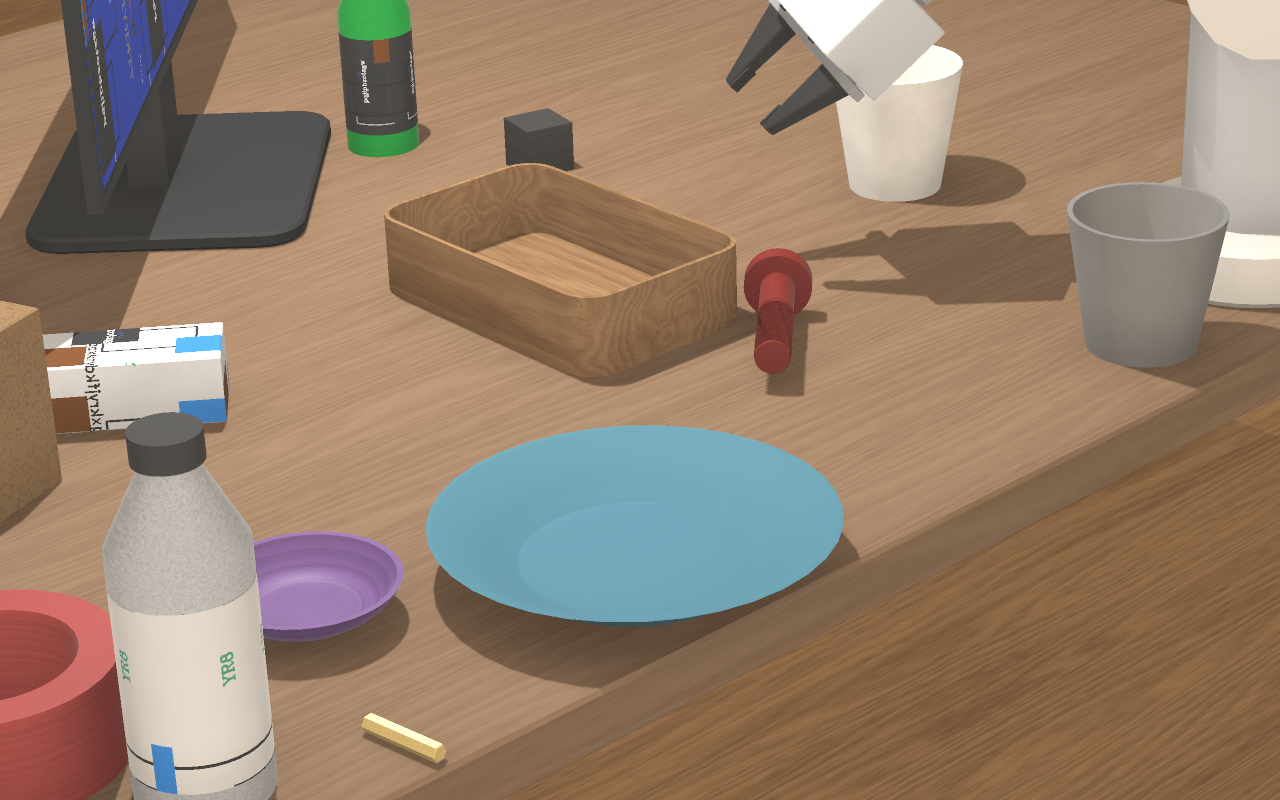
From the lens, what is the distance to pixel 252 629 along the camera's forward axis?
3.609 feet

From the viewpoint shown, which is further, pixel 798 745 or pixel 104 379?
pixel 798 745

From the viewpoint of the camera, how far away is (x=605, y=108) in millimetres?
1877

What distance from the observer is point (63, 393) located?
143.7 cm

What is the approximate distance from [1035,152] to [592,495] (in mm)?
546

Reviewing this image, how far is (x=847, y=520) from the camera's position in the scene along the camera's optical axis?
4.379ft

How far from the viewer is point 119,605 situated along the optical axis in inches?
42.66

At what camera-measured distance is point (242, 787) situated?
1118 millimetres

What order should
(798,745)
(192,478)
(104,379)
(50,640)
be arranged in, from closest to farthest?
(192,478) → (50,640) → (104,379) → (798,745)

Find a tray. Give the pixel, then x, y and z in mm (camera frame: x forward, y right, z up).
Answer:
[568,256], at (1636, -42, 84)

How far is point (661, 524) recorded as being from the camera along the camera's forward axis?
132.8 cm

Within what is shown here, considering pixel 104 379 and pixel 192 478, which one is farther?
pixel 104 379

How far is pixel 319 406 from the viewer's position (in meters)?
1.468

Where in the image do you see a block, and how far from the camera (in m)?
[539,139], 1.752 m

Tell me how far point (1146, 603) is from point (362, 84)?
40.68 inches

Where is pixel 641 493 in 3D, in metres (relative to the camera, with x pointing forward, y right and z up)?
(1.354, 0.001, -0.046)

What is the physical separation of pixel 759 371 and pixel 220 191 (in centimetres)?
42.0

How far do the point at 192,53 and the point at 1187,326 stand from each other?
84.4cm

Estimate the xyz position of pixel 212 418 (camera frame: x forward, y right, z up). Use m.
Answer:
(1.452, -0.223, -0.010)
